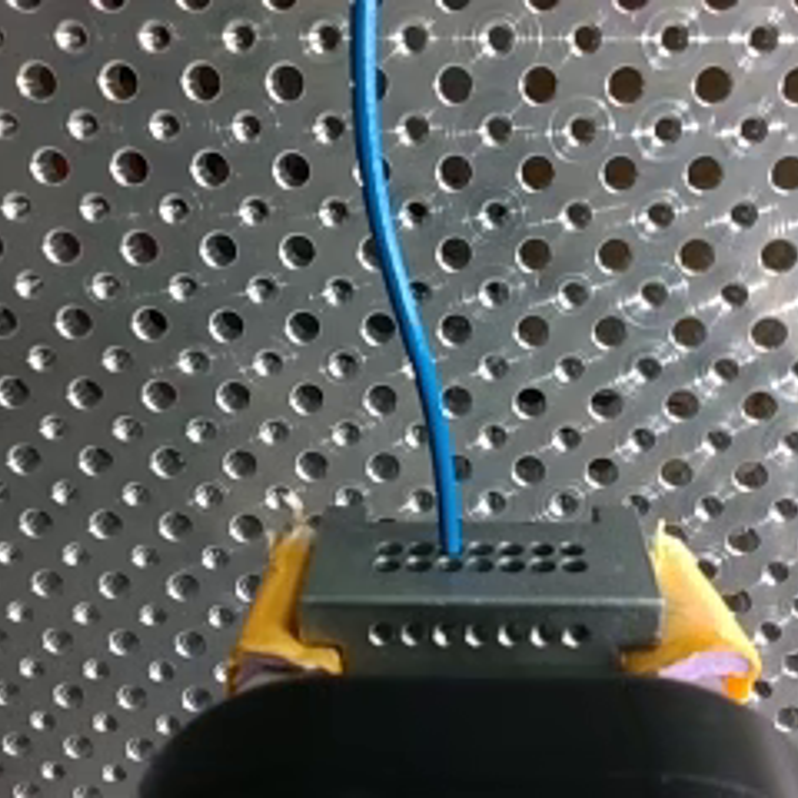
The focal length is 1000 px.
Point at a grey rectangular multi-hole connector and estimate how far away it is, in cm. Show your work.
Location: (536, 606)
Endpoints: (304, 591), (660, 591)
Span in the image = 660 − 304 = 356 px
Actual span ≈ 4.1 cm
Depth = focal length × actual span ÷ span in the image = 1000 × 4.1 ÷ 356 = 11.5 cm
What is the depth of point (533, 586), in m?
0.115
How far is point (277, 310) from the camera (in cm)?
26.0
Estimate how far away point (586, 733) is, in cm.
7.9
